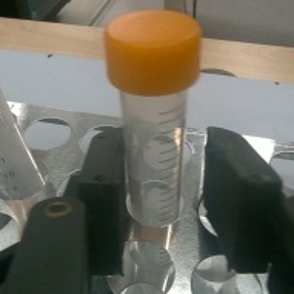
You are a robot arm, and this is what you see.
The nearer to the camera, of the surface at (216,89) and the surface at (91,122), is the surface at (91,122).
The surface at (216,89) and the surface at (91,122) are 6.6in apart.
Of the surface at (247,132) and the surface at (231,171), the camera is farther from the surface at (247,132).
The camera sees the surface at (100,182) at a depth of 2.8in.
From the lens, the surface at (260,174) is about 2.9in away.
Measured in 3D, the distance from the surface at (231,171) to the surface at (271,202) is 0.4in.
The real-world distance between the surface at (260,174) and the surface at (247,132) is approximately 6.9in.
